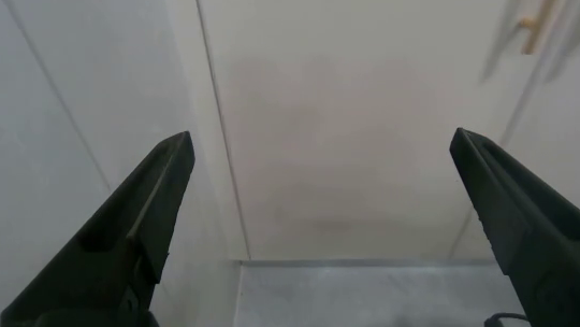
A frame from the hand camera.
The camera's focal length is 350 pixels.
<question>How much more depth does the surface at (287, 160) have than the surface at (84, 161)?</question>
<answer>That's about 26.7 centimeters.</answer>
